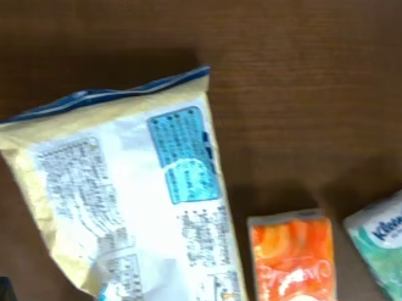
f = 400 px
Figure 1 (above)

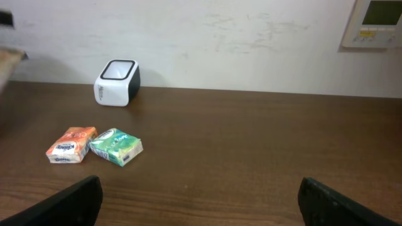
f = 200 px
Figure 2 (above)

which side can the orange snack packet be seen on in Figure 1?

Right

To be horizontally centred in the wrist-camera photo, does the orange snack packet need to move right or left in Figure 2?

Right

